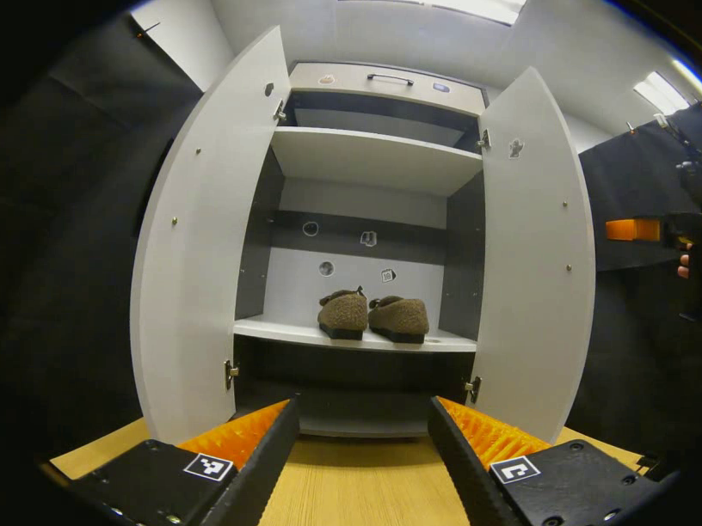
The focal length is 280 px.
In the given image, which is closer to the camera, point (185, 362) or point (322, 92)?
point (185, 362)

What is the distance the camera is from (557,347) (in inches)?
10.55

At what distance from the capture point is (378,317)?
1.665ft

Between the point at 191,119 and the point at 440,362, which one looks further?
the point at 440,362

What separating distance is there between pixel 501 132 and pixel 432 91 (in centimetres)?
24.4

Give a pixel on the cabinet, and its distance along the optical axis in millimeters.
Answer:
[378, 89], 543 millimeters

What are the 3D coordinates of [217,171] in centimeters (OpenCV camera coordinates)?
(-18.2, -14.2, 32.3)

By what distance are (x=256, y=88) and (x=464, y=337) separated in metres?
0.71

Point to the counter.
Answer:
(361, 503)

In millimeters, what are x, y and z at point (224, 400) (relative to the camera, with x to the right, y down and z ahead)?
(-224, 261, 382)

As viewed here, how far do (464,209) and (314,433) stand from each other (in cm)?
67.9

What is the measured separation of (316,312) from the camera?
0.72 metres

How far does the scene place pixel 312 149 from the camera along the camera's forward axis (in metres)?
0.58

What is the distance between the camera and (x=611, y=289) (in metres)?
0.72

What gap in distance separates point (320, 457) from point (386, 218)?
2.336ft

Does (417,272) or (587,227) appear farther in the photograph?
(417,272)

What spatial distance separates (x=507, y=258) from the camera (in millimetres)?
419

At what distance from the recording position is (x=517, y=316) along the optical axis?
36.8 cm

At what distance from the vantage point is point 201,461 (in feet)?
0.20
